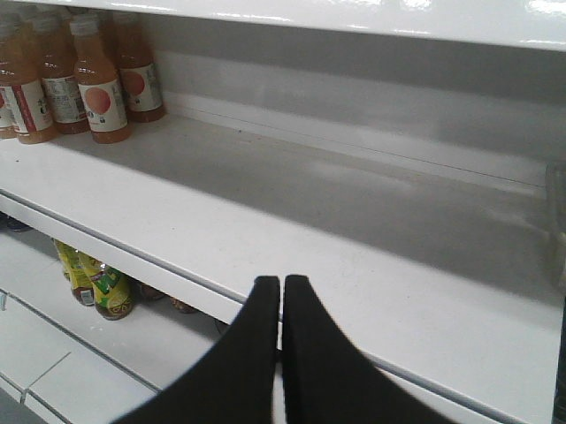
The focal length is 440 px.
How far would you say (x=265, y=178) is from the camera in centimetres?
63.9

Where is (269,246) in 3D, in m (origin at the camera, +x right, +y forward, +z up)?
(-0.015, 0.505, -0.055)

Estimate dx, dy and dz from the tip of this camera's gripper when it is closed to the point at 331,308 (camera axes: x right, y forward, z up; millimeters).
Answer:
(47, 299, -76)

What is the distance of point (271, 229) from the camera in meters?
0.534

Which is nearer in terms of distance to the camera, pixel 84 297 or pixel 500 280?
pixel 500 280

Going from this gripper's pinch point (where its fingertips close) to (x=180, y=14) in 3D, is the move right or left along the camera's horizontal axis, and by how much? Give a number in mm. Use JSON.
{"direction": "left", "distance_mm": 75}

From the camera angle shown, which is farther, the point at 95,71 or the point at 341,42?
the point at 95,71

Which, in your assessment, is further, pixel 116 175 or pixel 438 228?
pixel 116 175

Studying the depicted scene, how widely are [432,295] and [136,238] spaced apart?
340 millimetres

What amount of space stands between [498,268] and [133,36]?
674 millimetres

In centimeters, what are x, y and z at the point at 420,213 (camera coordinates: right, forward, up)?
(17.4, 55.0, -1.8)

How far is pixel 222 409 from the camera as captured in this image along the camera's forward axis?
0.060 m

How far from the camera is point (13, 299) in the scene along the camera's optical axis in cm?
86.8

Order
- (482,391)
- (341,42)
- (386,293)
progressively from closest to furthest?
(482,391) → (386,293) → (341,42)

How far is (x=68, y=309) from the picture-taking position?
822 millimetres

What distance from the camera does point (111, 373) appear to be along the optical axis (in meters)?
0.730

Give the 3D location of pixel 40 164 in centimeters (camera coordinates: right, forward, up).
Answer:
(-38.9, 70.4, 5.6)

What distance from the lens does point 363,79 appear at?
612 mm

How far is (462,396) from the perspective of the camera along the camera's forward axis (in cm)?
34.4

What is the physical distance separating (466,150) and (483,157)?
23 millimetres

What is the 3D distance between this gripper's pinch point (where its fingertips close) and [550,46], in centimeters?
19.3

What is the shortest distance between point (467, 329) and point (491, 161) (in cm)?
27.3

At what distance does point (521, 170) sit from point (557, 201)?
0.258 feet

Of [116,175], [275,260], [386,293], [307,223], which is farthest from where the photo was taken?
[116,175]

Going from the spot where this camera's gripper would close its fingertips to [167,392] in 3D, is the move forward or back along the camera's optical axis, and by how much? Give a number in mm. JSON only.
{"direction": "back", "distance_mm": 55}

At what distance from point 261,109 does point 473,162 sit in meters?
0.344

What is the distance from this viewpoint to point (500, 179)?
1.907ft
